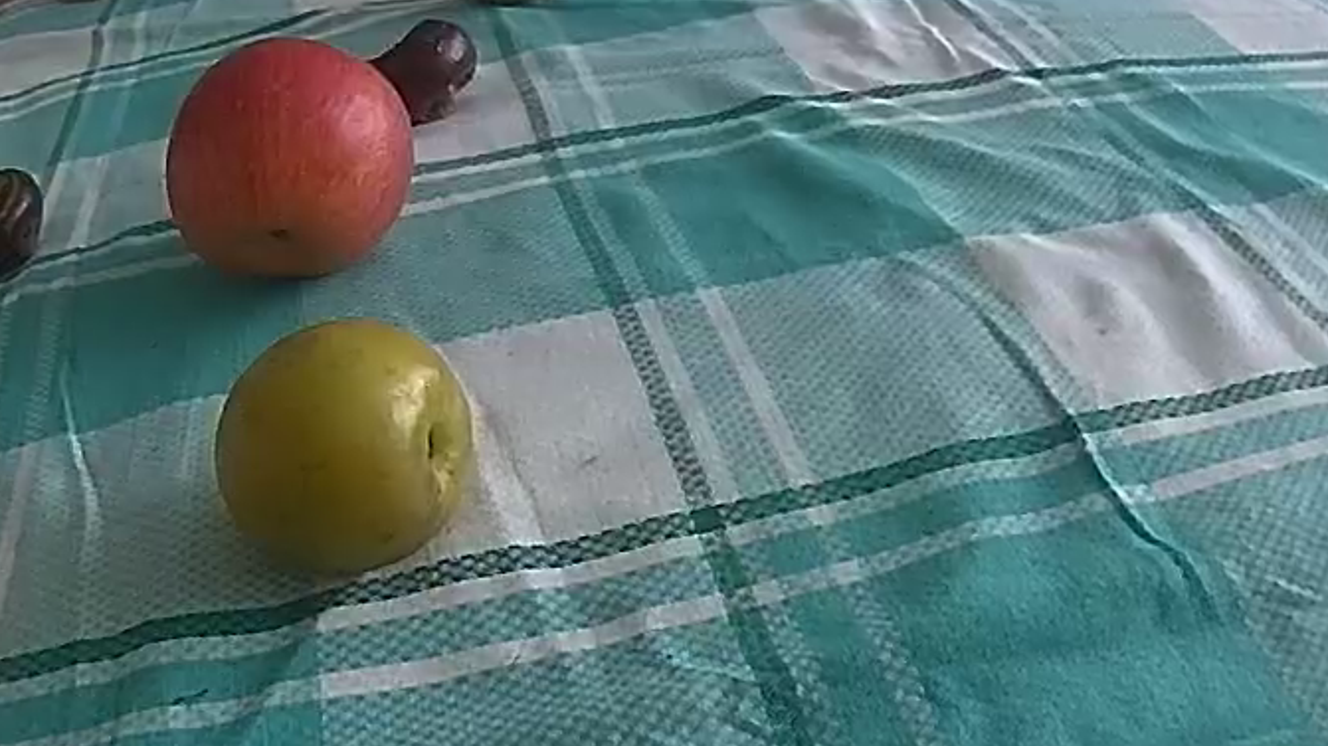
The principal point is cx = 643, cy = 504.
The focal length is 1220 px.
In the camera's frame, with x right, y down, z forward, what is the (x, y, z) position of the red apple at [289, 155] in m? (-0.092, -0.094, 0.278)
